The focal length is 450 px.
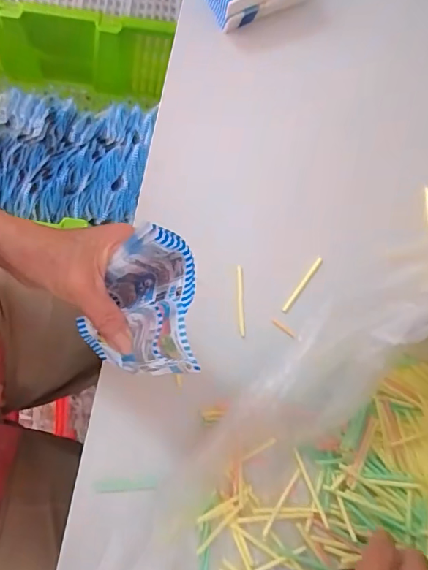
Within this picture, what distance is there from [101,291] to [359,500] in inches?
11.44

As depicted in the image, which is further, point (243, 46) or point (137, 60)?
point (137, 60)

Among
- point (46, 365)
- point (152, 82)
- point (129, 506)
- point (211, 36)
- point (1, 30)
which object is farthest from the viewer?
point (152, 82)

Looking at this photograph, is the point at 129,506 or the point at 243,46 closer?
the point at 129,506

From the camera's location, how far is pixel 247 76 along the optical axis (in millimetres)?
494

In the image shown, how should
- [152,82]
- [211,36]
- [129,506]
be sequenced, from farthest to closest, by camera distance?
[152,82] > [211,36] > [129,506]

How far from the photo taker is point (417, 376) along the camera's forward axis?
1.420 ft

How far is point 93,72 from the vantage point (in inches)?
28.77

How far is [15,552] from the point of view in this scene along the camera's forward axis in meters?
0.478

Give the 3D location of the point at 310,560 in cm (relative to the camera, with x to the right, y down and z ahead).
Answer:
(7.4, 22.7, 41.7)

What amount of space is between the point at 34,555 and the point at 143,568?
7.33 inches

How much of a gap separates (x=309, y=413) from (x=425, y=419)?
99mm

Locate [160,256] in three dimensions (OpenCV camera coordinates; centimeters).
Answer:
(-3.7, -2.0, 29.3)

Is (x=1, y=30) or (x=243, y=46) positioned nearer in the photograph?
(x=243, y=46)

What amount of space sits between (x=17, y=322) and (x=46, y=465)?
0.541 ft

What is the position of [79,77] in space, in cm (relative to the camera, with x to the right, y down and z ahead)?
(-23.9, -36.6, 74.2)

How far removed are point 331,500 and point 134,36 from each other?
65.2cm

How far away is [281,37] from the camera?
48.2cm

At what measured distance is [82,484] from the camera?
398mm

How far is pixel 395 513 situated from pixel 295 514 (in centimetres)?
8.2

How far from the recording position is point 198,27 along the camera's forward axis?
1.538 ft

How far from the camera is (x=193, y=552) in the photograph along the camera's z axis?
0.401m

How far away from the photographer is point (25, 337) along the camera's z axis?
0.506 metres
